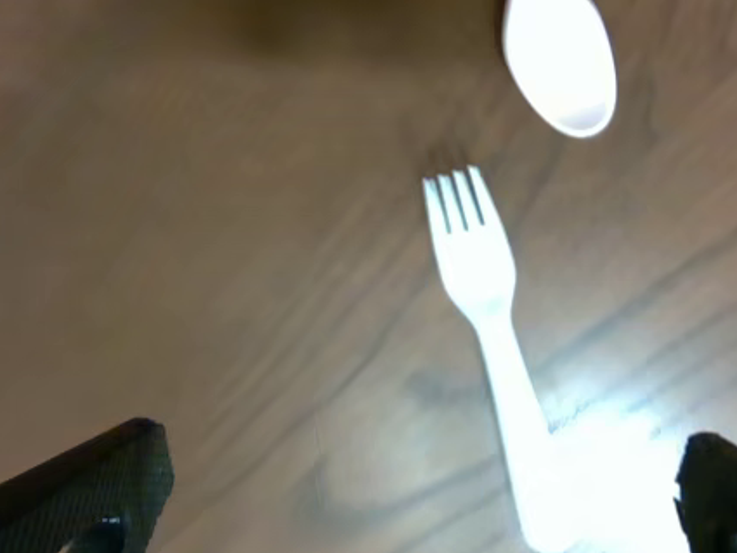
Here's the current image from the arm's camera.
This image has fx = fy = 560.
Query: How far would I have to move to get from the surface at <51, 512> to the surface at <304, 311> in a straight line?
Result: about 14.3 centimetres
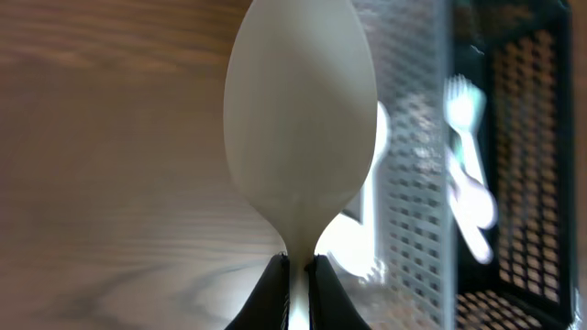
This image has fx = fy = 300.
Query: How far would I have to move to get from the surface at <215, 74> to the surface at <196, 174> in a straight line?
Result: about 9.6 centimetres
